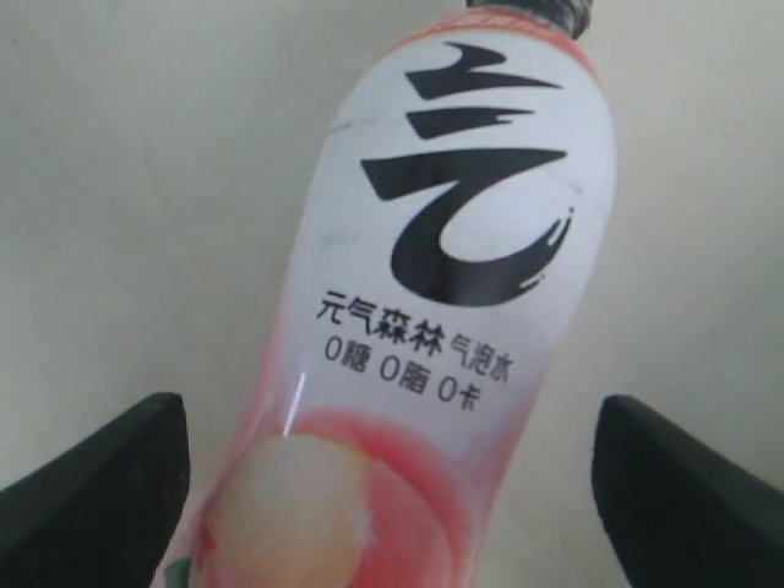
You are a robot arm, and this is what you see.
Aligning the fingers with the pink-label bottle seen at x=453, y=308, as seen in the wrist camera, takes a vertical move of 3 centimetres up.
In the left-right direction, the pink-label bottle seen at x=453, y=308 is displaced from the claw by 1 centimetre to the right.
